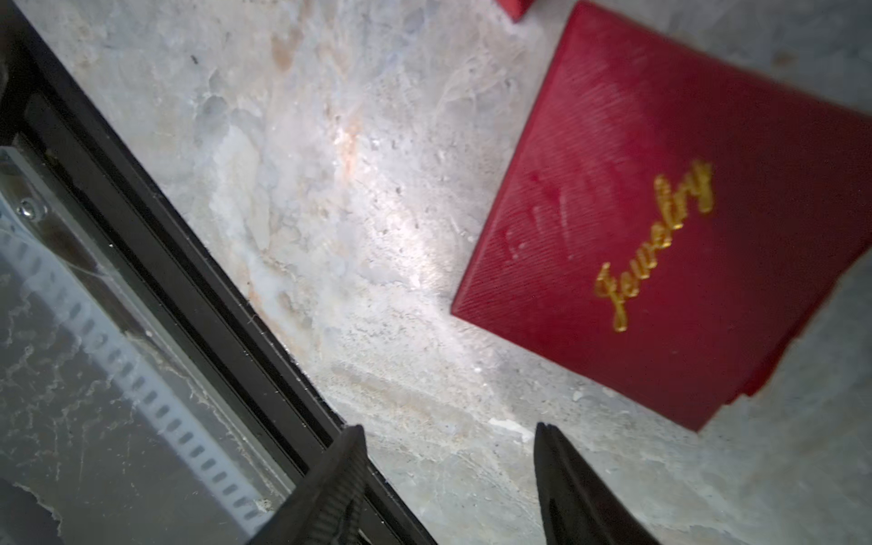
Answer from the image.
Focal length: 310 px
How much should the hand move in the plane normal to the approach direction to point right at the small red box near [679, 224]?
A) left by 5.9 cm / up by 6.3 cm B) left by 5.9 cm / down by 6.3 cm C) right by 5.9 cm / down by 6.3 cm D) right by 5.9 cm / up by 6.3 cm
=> D
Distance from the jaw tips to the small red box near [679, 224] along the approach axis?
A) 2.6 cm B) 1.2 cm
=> B
